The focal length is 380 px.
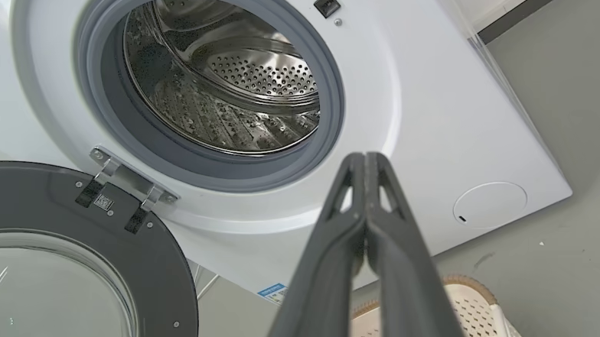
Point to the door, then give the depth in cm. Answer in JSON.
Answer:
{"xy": [25, 230], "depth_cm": 52.3}

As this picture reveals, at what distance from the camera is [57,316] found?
1.727ft

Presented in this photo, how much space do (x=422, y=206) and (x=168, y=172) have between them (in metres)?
0.399

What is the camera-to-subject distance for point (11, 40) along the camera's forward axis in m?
0.480

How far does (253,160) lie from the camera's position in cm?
66.1

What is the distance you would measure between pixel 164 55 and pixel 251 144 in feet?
0.952

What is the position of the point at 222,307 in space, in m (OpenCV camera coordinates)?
(-0.230, 0.417, 1.212)

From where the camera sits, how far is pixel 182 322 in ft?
1.997

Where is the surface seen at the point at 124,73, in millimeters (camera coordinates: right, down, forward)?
(-248, -137, 570)

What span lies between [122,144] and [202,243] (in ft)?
0.735

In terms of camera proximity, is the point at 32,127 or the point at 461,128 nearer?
the point at 461,128

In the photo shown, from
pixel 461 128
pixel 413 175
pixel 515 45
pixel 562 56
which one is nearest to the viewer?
pixel 461 128

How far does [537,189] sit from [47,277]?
678 mm

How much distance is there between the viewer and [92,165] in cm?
62.4

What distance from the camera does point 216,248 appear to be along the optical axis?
0.720 metres

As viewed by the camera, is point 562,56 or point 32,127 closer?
point 32,127

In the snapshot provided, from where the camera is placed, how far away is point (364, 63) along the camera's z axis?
0.442 meters

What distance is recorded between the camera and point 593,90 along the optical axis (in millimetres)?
629
